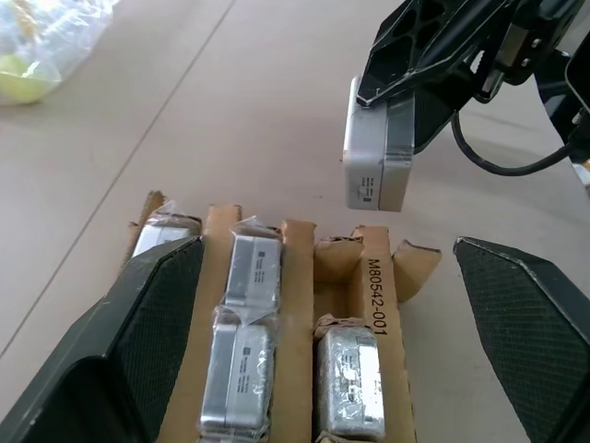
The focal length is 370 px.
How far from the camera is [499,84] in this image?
15.3 centimetres

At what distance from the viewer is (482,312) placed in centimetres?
8.7

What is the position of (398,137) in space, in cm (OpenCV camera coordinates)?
(4.2, -3.5, 14.8)

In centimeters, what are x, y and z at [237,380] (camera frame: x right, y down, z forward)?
(-2.4, 6.4, 14.8)

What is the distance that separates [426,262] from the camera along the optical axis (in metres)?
0.203

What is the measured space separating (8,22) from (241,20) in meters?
0.224

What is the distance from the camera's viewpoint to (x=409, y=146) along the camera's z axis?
14.7 centimetres

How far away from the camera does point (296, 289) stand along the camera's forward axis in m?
0.189

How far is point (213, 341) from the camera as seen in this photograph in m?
0.157

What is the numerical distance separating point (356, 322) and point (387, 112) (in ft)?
0.314

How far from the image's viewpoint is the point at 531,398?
0.069 m

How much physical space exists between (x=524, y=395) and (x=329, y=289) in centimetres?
15.0

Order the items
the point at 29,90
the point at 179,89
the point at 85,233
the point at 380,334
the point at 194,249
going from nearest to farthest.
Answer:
the point at 194,249 < the point at 380,334 < the point at 85,233 < the point at 29,90 < the point at 179,89

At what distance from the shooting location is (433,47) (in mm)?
133

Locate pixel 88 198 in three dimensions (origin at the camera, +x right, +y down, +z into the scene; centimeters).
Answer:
(-13.3, -1.6, 23.1)

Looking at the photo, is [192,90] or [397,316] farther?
[192,90]

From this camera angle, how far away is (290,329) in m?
0.176

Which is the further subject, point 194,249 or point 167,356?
point 194,249

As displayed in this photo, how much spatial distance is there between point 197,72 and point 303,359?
0.277 metres

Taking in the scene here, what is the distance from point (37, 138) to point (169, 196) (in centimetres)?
10.6

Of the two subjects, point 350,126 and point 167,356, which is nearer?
point 167,356

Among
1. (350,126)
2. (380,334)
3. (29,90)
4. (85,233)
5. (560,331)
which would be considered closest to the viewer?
(560,331)

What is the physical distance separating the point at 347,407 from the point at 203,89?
27.9 centimetres
